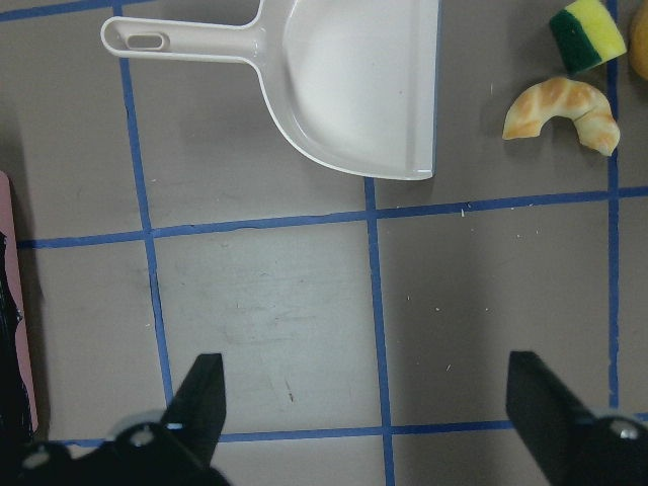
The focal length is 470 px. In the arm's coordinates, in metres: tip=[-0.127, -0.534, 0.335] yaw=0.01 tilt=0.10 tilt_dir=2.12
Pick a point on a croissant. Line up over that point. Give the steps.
Croissant: pixel (559, 96)
Where the gripper would land: (367, 240)
Gap right in the picture ≈ 0.175 m
Gap up in the picture ≈ 0.134 m
Picture right, in the arm's axes = (cos(yaw), sin(yaw)) = (cos(0.01), sin(0.01)) = (1.000, 0.010)
Picture up, in the arm's axes = (-sin(yaw), cos(yaw)) = (-0.010, 1.000)
Move = gap right * picture right + gap up * picture up = 0.175 * (1.000, 0.010) + 0.134 * (-0.010, 1.000) = (0.174, 0.136) m
Goal = tip + move = (-0.127, -0.534) + (0.174, 0.136) = (0.047, -0.398) m
Length of the move = sqrt(0.174^2 + 0.136^2) = 0.221 m
Lined up before the move (within 0.02 m)? 0.221 >= 0.02, so no
